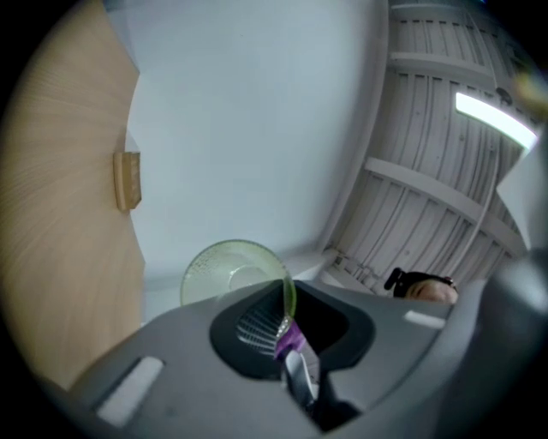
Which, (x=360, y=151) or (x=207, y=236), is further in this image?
(x=360, y=151)

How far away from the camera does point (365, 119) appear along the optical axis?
103.1 centimetres

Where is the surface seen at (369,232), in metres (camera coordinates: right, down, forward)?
(1.107, 0.193, 1.436)

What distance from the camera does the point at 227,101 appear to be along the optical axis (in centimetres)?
44.8

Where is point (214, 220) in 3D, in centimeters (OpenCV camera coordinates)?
(-39.1, 1.9, 70.7)

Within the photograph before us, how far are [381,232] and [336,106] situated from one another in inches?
55.77

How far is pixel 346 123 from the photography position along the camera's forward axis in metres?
0.927

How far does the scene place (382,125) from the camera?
1077 mm

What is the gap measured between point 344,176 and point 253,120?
3.585 feet

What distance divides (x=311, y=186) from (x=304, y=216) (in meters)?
0.290

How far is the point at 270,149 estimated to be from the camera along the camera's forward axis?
69.8cm

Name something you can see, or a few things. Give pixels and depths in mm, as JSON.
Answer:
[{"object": "mug", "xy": [224, 273], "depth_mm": 116}]

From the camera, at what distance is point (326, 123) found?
2.683 ft

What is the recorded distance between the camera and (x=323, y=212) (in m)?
1.354

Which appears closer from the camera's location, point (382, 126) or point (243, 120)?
point (243, 120)

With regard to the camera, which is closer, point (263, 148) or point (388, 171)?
point (263, 148)

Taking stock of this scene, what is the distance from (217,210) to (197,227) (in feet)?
0.510

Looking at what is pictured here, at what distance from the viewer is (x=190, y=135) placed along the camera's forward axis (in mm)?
441
